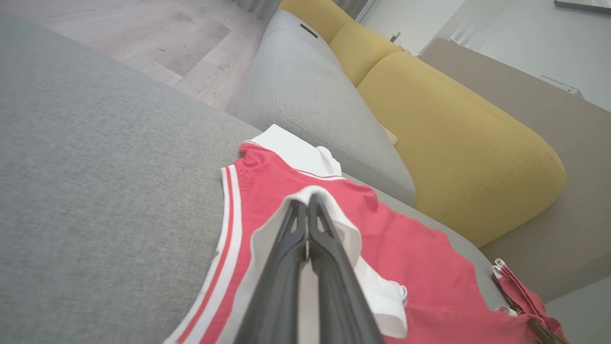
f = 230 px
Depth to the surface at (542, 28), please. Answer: roughly 120.1 cm
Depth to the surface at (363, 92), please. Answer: roughly 143.2 cm
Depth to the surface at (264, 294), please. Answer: roughly 6.0 cm
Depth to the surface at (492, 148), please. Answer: roughly 65.6 cm
